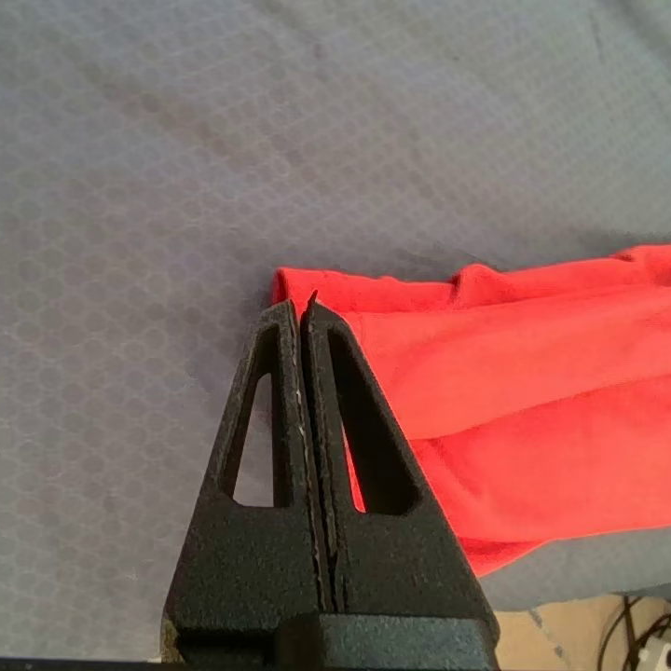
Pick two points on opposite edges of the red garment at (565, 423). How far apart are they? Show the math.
Physical span ≈ 12.1 cm
Opposite edges: (555, 265), (573, 537)
Apparent span = √((573 - 555)² + (537 - 265)²) = 273 px
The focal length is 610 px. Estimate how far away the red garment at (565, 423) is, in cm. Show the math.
Depth = focal length · physical span / apparent span = 610 · 12.1 / 273 = 27.0 cm
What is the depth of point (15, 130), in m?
0.186
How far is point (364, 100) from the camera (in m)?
0.246
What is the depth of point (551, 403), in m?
0.267
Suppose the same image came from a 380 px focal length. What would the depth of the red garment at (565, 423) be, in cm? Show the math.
Depth = focal length · physical span / apparent span = 380 · 12.1 / 273 = 16.8 cm
